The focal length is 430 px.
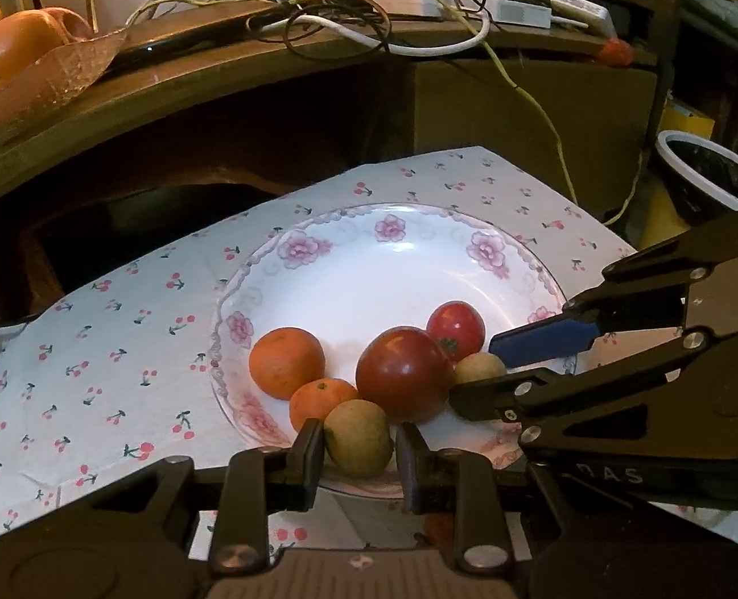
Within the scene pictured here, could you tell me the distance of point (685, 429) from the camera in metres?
0.07

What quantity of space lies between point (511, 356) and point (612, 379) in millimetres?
78

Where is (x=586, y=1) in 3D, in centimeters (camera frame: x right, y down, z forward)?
(33.4, -46.6, 46.7)

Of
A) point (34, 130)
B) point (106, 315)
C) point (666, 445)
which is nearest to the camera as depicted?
point (666, 445)

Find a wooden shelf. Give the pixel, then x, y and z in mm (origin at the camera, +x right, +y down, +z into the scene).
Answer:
(221,69), at (-96, -154, 238)

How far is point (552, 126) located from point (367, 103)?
19.6 cm

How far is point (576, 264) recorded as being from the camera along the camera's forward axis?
271 mm

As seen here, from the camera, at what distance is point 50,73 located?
0.541 ft

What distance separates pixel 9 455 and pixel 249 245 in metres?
0.22

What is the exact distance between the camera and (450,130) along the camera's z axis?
0.38m

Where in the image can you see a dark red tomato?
(403, 372)

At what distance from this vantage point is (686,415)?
0.07 m

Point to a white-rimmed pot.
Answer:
[715, 177]

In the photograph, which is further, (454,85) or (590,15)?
(590,15)

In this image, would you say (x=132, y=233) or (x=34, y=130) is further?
(x=132, y=233)

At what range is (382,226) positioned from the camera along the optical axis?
26.3 centimetres

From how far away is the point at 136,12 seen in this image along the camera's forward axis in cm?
35.1

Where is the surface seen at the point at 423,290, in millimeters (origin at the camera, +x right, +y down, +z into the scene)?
(32, -6, 247)

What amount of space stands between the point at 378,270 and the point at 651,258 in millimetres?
157

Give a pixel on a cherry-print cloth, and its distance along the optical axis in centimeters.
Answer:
(90, 369), 22.2 centimeters

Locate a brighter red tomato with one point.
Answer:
(456, 329)

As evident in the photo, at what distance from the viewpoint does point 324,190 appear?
0.33m
